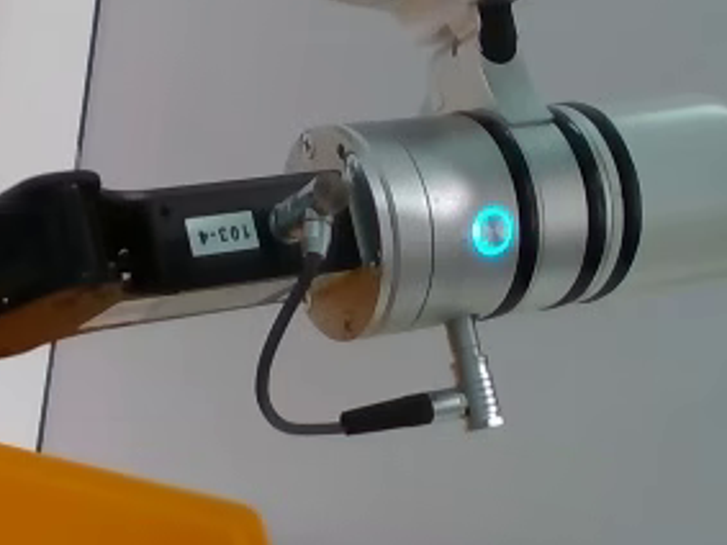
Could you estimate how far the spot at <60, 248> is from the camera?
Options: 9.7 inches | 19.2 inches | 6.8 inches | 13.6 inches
13.6 inches
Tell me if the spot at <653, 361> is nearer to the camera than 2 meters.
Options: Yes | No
Yes
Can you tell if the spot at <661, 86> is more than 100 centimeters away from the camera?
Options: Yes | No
No
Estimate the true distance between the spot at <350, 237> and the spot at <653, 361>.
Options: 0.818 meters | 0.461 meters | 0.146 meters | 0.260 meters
0.461 meters
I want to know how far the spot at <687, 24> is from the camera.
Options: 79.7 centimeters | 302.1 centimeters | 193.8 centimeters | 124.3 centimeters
79.7 centimeters
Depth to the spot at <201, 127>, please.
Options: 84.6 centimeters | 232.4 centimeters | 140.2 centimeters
84.6 centimeters
